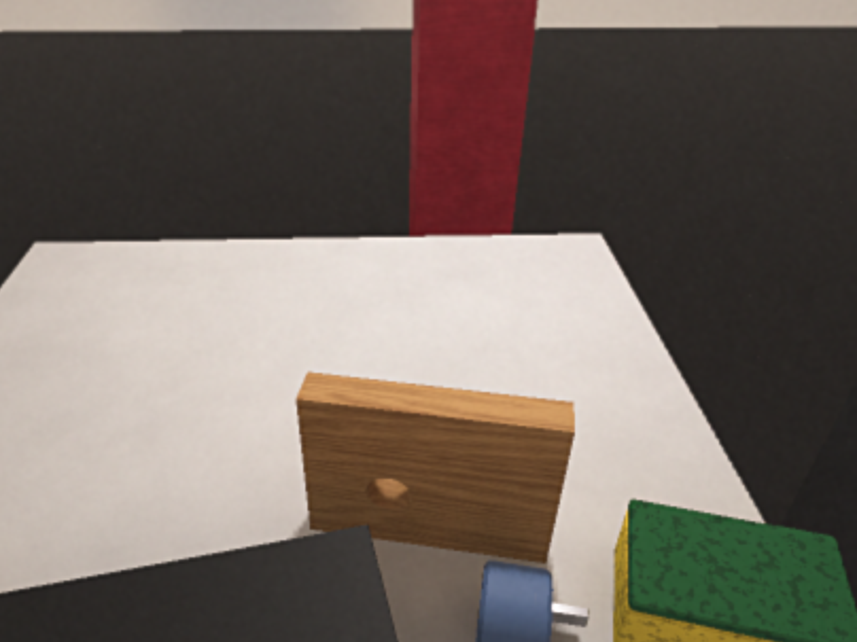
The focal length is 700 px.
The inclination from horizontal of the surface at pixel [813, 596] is 0°.
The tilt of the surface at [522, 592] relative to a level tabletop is 1°.
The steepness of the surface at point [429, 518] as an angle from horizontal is 90°.
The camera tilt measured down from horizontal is 35°.
